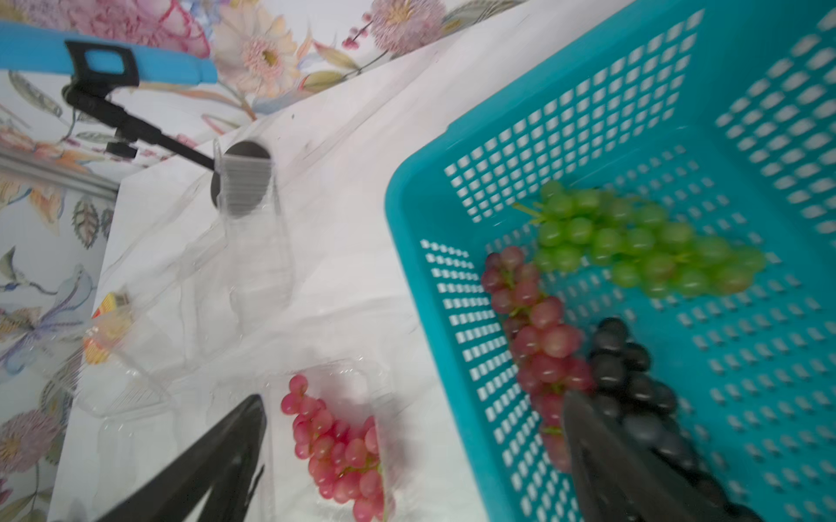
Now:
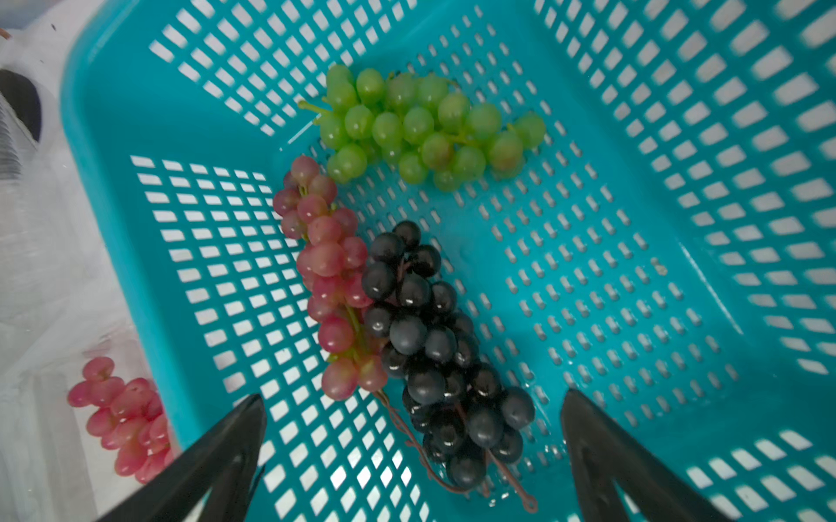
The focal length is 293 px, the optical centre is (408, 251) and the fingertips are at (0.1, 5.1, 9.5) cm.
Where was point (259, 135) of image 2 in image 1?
[469, 222]
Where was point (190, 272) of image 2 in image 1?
[460, 336]
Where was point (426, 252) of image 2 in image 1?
[639, 352]
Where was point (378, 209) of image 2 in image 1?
[569, 298]
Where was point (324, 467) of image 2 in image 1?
out of view
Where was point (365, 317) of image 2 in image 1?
[591, 400]
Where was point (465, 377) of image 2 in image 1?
[687, 482]
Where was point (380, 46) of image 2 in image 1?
[584, 168]
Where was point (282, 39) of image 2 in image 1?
[523, 163]
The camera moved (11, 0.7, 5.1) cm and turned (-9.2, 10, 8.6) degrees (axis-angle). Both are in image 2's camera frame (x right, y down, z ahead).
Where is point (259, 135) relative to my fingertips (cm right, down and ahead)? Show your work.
Match in image 1: (469, 222)
Lens distortion: small
Corrected for the turn = (469, 222) rotated by (9.2, -10, -8.6) degrees = (410, 169)
Disparity in x = 410 - 259 = 151 px
Pixels from centre = 410 - 408 = 2 px
Depth = (focal length * move right - pixels from centre * move ahead) / disparity = (293 * 11 - 2 * 5.1) / 151 = (3223 - 10.2) / 151 = 3212.8 / 151 = 21.3 cm
Right of the camera ~ -10.8 cm
Down from the camera ~ -7.9 cm
From the fingertips = (right, down, depth) - fingertips = (-10.8, -7.9, 21.3) - (0.1, 5.1, 9.5) = (-10.9, -13.0, 11.8) cm
If I closed now, would that point be between the fingertips? no
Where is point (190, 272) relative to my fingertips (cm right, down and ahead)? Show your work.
Match in image 1: (460, 336)
Lens distortion: small
Corrected for the turn = (460, 336) rotated by (9.2, -10, -8.6) degrees = (416, 281)
Disparity in x = 416 - 190 = 226 px
Pixels from centre = 416 - 408 = 8 px
Depth = (focal length * move right - pixels from centre * move ahead) / disparity = (293 * 11 - 8 * 5.1) / 226 = (3223 - 40.8) / 226 = 3182.2 / 226 = 14.1 cm
Right of the camera = (x - centre x) * depth / focal length = (190 - 408) * 14.1 / 293 = -10.5 cm
Down from the camera = (y - centre y) * depth / focal length = (272 - 251) * 14.1 / 293 = 1.0 cm
From the fingertips = (right, down, depth) - fingertips = (-10.5, 1.0, 14.1) - (0.1, 5.1, 9.5) = (-10.6, -4.1, 4.6) cm
If I closed now, would that point be between the fingertips? no
